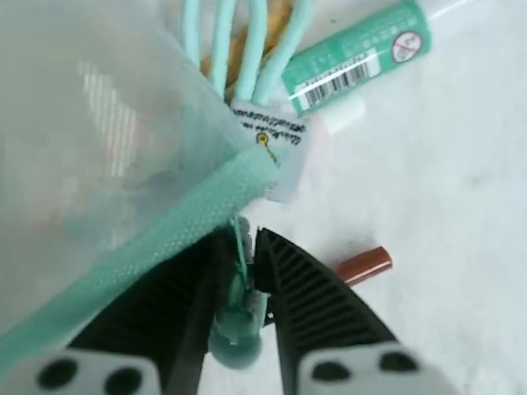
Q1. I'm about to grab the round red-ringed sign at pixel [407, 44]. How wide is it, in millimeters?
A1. 13 millimeters

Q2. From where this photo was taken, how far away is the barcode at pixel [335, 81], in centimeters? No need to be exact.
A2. 15 centimeters

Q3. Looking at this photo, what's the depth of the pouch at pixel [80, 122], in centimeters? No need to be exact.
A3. 15 centimeters

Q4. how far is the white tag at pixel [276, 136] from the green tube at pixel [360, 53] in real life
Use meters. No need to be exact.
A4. 0.04 meters

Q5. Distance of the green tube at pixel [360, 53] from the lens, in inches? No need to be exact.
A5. 6 inches

